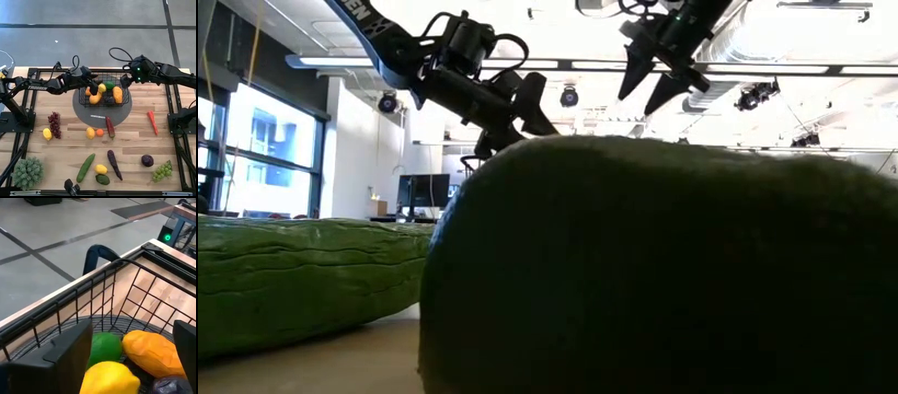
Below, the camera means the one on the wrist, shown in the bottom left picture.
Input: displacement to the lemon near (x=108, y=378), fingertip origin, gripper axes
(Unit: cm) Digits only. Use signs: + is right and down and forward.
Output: -2.3, 9.0, 5.1
